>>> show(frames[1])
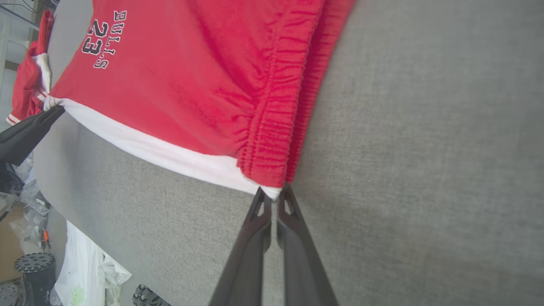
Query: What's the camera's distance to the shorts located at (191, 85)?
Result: roughly 14.1 cm
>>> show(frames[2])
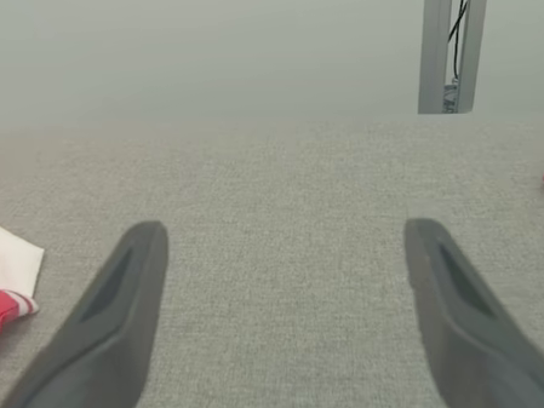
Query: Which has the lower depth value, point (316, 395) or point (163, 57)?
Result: point (316, 395)
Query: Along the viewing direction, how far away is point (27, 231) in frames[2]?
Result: roughly 34.7 cm
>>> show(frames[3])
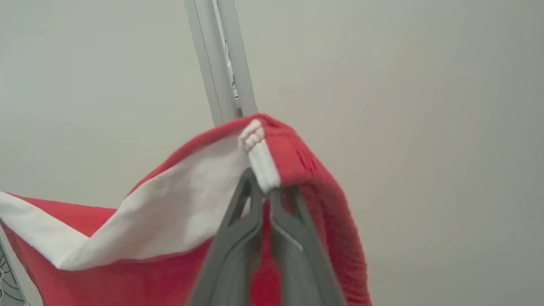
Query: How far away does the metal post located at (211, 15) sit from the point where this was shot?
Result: roughly 44.7 cm
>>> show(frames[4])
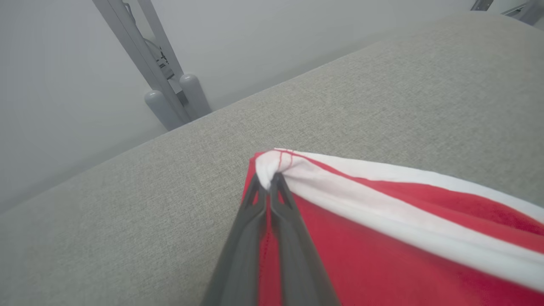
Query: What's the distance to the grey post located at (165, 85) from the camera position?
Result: roughly 43.7 cm
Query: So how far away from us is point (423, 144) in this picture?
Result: roughly 19.3 cm
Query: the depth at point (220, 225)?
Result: roughly 15.9 cm
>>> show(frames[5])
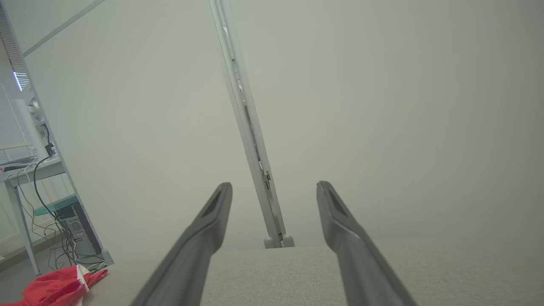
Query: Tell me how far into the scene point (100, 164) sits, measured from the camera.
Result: roughly 96.1 cm
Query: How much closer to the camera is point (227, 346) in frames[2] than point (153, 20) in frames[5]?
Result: 47.6 cm
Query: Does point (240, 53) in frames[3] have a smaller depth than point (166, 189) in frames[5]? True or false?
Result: true
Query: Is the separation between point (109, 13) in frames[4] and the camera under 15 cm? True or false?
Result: false
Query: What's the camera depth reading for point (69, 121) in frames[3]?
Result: roughly 64.7 cm
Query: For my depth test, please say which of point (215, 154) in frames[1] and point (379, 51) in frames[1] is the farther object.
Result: point (215, 154) in frames[1]
